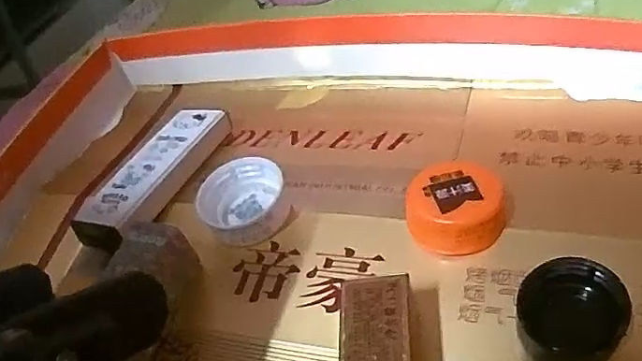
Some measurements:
Turn this picture upside down. Is the black cap at pixel (576, 313) then on the left or right of the orange cap at pixel (456, 206)? left
Sharing only one half of the picture, right or left, which half would mostly leave out the Hello Kitty box at pixel (154, 171)? right
Packing a shelf left to right in the order shown in the photo, does the black cap at pixel (576, 313) go in after or before the orange cap at pixel (456, 206)? after
